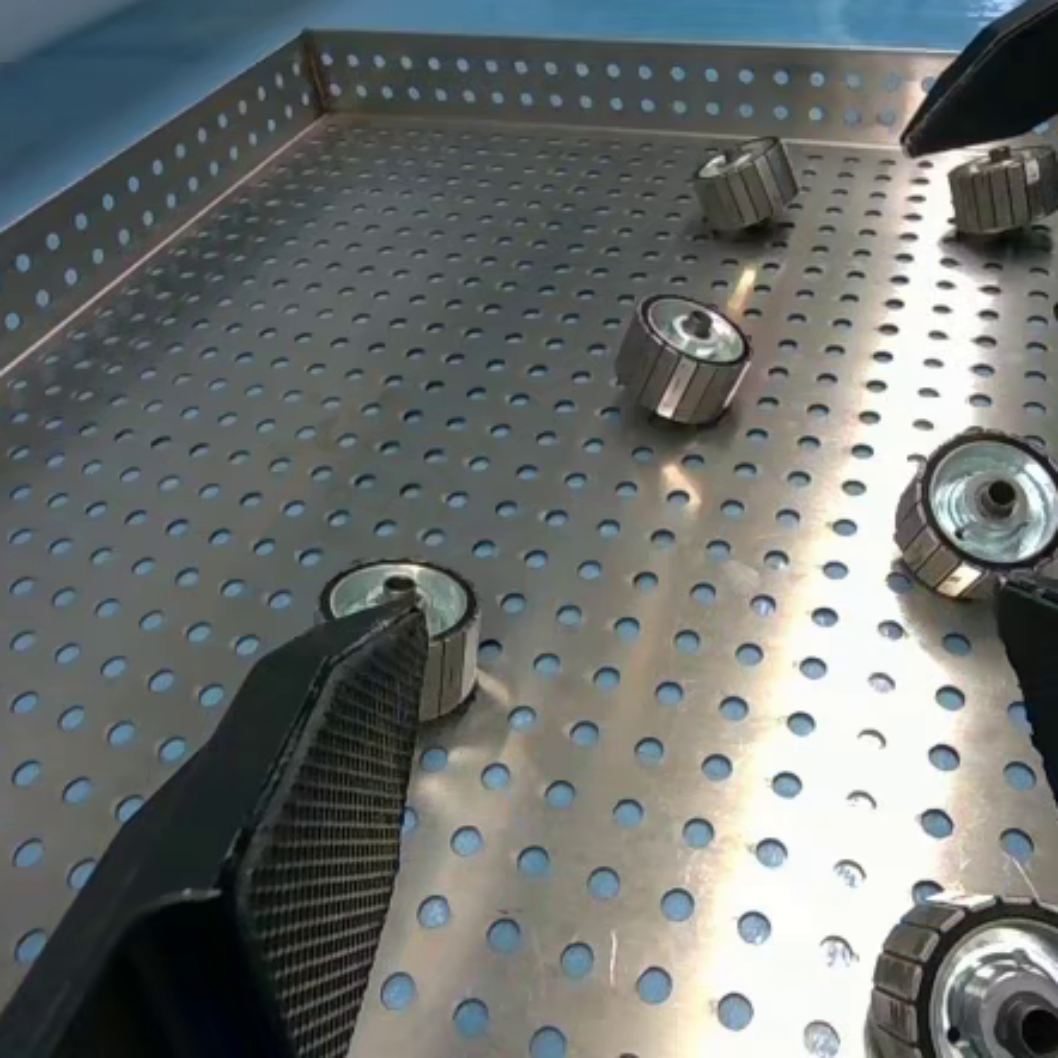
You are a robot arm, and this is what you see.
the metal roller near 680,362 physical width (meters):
0.037
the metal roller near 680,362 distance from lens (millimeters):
271
